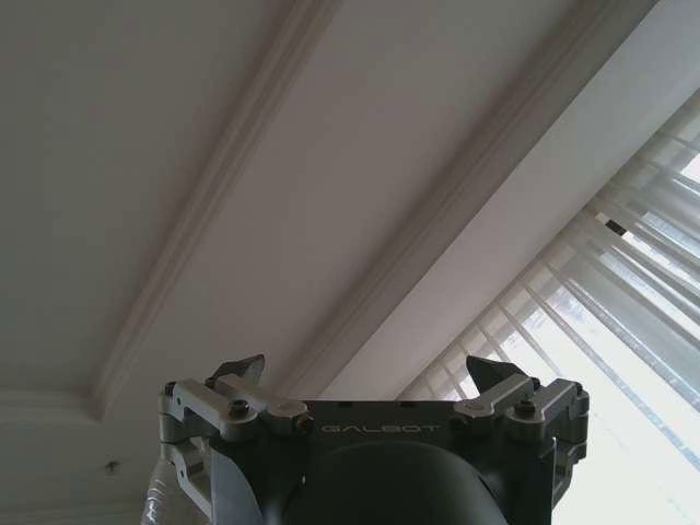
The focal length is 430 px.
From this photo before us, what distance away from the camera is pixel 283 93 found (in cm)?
108.2

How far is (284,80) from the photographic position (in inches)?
42.29
